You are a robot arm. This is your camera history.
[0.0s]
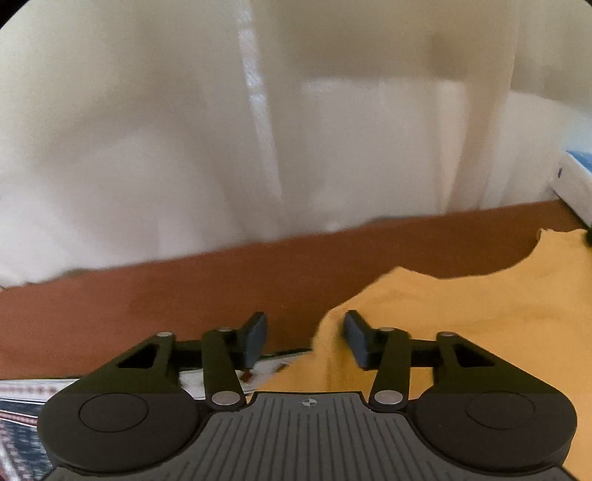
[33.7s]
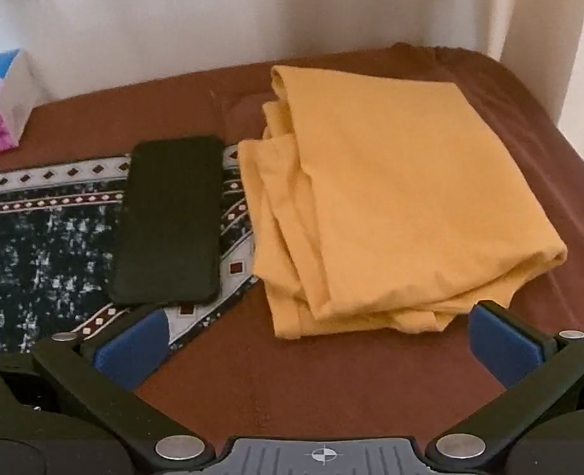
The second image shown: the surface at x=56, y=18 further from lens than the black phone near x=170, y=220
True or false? True.
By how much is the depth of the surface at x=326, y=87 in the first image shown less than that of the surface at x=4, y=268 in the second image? 14.8 cm.
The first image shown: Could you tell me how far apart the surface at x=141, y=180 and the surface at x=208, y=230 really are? 6.9 cm.
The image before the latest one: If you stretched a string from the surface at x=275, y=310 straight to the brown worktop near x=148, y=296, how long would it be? 11.0 cm.
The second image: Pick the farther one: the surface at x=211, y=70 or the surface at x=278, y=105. The surface at x=211, y=70.
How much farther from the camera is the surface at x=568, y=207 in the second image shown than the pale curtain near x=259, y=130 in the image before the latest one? 16.6 cm.
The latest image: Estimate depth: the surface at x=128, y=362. 10.7 cm.
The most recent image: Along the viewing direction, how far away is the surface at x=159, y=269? 29.1 cm.
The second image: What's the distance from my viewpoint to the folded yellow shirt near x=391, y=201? 29.1 cm.
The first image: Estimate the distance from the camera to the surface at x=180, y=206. 19.7 cm.
